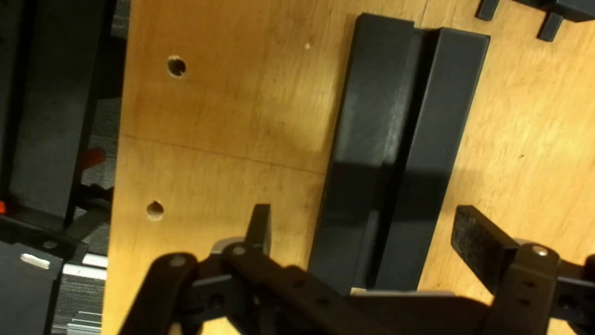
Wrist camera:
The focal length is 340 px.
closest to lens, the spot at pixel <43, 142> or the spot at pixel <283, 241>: The spot at pixel <283, 241>
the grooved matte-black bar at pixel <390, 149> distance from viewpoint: 0.184 meters
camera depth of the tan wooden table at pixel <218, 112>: 0.182 meters
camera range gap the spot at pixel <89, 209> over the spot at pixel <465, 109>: 0.129 meters
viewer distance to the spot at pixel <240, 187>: 0.194 meters
